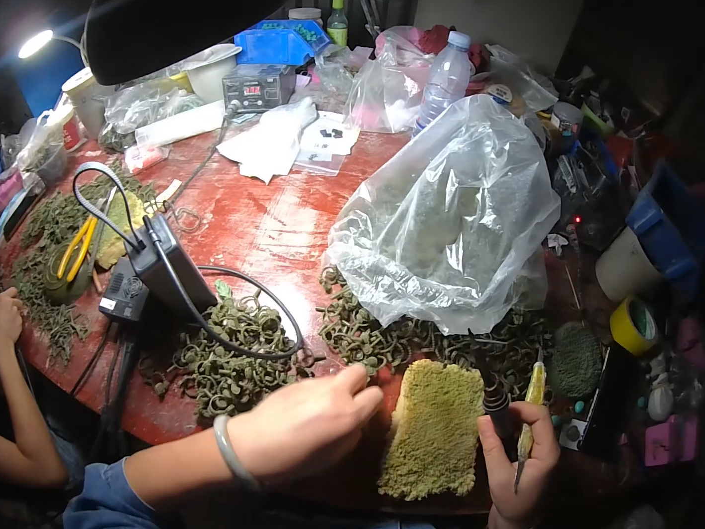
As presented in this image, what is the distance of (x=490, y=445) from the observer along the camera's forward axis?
22.0 cm

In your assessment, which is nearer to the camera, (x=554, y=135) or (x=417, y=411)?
(x=417, y=411)

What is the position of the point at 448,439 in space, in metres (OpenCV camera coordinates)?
(0.092, 0.163, 0.244)

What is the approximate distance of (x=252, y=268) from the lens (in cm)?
37.0

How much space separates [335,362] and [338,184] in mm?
260

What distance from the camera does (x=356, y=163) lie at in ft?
1.573

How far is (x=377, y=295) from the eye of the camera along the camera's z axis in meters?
0.276

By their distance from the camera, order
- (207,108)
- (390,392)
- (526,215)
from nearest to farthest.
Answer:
1. (526,215)
2. (390,392)
3. (207,108)

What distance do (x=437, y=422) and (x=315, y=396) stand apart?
12.4 centimetres

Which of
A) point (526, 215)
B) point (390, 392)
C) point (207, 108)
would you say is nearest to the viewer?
point (526, 215)

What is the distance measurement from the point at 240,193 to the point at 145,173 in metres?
0.217

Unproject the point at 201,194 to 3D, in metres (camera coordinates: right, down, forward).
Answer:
(-0.233, -0.111, 0.426)

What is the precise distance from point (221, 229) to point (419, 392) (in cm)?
32.5

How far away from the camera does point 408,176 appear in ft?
1.022

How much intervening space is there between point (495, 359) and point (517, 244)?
154 mm

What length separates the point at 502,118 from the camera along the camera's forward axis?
21.8cm

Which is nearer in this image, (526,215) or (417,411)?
(526,215)

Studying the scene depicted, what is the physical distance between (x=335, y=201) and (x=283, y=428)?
31.8 cm

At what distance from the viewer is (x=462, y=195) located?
0.906ft

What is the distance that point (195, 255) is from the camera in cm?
37.4

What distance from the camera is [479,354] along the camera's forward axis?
1.059ft

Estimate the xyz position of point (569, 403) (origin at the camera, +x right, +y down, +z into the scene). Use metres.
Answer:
(0.293, 0.180, 0.302)
